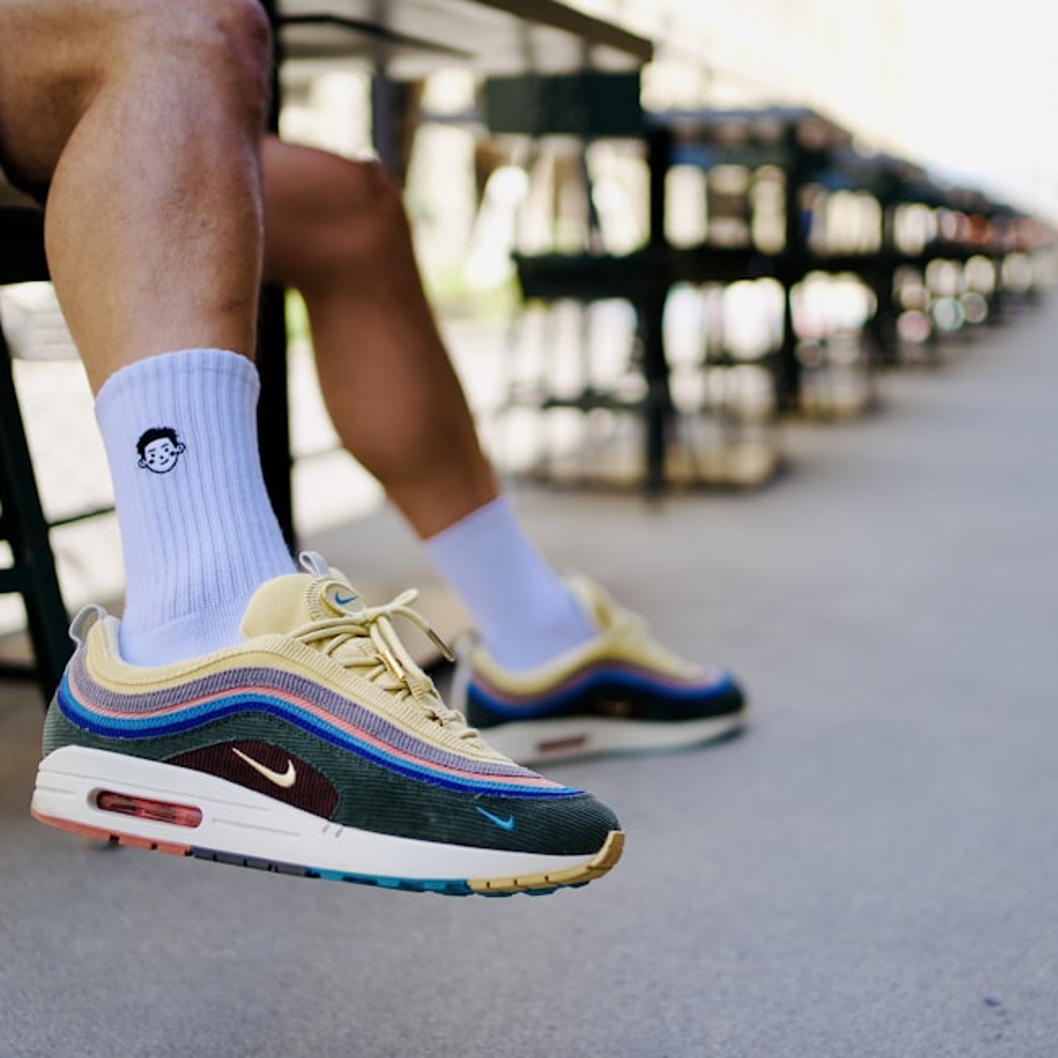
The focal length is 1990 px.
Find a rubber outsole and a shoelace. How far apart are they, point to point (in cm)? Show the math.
Rubber outsole: at (280, 834), depth ≈ 94.6 cm
Shoelace: at (379, 646), depth ≈ 100.0 cm
Gap in the image plane ≈ 9.5 cm
Depth gap = 100.0 − 94.6 = 5.4 cm
Total distance = √(gap in the image plane² + depth gap²) = √(9.5² + 5.4²) = 10.9 cm
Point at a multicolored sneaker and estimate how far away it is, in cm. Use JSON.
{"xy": [306, 759], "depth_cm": 95.1}
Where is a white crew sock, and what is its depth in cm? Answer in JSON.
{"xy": [187, 499], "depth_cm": 100.4}
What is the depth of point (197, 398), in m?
1.004
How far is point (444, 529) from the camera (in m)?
1.485
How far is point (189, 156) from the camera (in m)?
1.022
